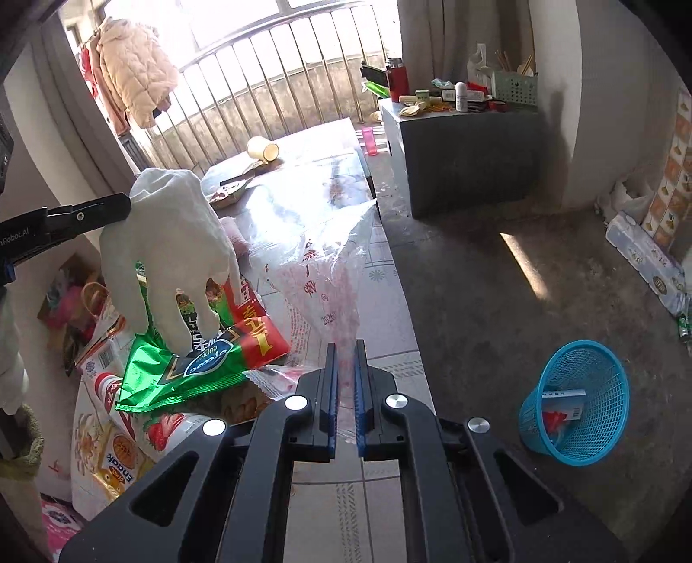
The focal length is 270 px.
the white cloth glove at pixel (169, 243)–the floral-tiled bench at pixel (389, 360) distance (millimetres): 194
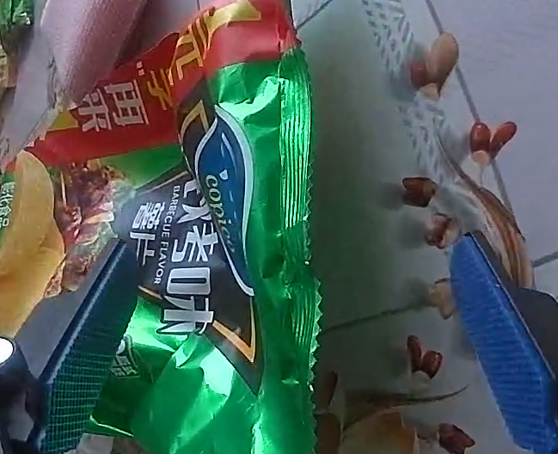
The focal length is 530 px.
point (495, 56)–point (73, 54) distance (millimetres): 221
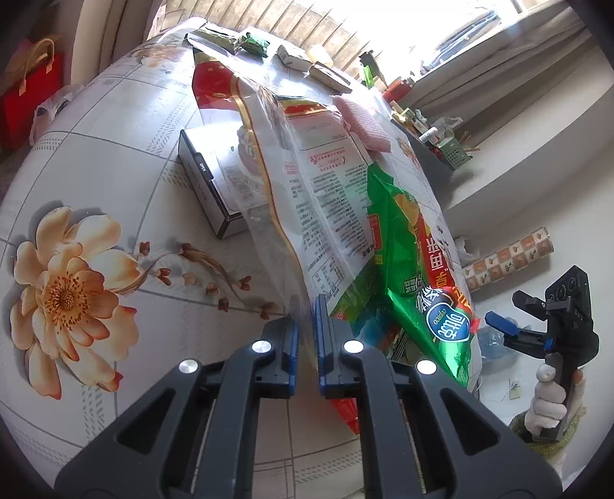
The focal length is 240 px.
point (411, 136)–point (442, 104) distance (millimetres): 448
